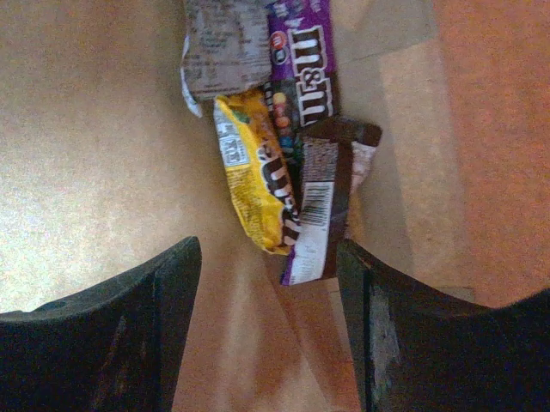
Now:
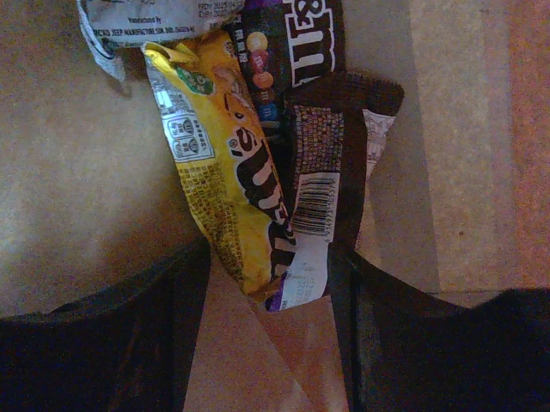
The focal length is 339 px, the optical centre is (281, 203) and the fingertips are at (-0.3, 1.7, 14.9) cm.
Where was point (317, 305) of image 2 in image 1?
[319, 288]
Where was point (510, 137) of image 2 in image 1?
[457, 167]
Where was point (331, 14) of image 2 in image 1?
[328, 81]
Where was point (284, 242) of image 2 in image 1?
[292, 224]
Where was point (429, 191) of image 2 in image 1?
[402, 205]
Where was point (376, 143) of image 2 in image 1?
[362, 164]
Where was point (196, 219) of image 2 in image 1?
[235, 205]
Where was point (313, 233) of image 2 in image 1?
[314, 224]
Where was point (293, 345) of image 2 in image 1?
[300, 320]
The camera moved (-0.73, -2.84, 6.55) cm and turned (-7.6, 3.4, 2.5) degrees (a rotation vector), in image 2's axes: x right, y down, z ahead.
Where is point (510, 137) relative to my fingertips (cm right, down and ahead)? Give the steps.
In image 1: (457, 167)
Lens distortion: small
Corrected for the turn = (457, 167) rotated by (7.6, -3.4, -2.5) degrees = (433, 115)
Parallax in x = 433 - 510 = -77 px
Pixels from centre = 433 - 281 = 152 px
Depth = (focal length · move right - pixels from centre · move ahead) / parallax = (339 · (-0.73) - 152 · 6.55) / (-77) = (-247.47 - 995.6) / (-77) = -1243.07 / (-77) = 16.1 cm
Right of the camera = (x - centre x) · depth / focal length = (510 - 281) · 16.1 / 339 = 10.9 cm
Down from the camera = (y - centre y) · depth / focal length = (137 - 203) · 16.1 / 339 = -3.1 cm
From the fingertips = (right, down, depth) - fingertips = (10.9, -3.1, 16.1) - (-0.3, 1.7, 14.9) = (11.2, -4.8, 1.2) cm
Between the fingers? no
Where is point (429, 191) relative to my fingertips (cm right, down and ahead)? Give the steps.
In image 1: (402, 205)
Lens distortion: small
Corrected for the turn = (402, 205) rotated by (7.6, -3.4, -2.5) degrees = (380, 155)
Parallax in x = 380 - 429 = -49 px
Pixels from centre = 380 - 281 = 99 px
Depth = (focal length · move right - pixels from centre · move ahead) / parallax = (339 · (-0.73) - 99 · 6.55) / (-49) = (-247.47 - 648.45) / (-49) = -895.92 / (-49) = 18.3 cm
Right of the camera = (x - centre x) · depth / focal length = (429 - 281) · 18.3 / 339 = 8.0 cm
Down from the camera = (y - centre y) · depth / focal length = (191 - 203) · 18.3 / 339 = -0.6 cm
From the fingertips = (right, down, depth) - fingertips = (8.0, -0.6, 18.3) - (-0.3, 1.7, 14.9) = (8.3, -2.3, 3.4) cm
Between the fingers? no
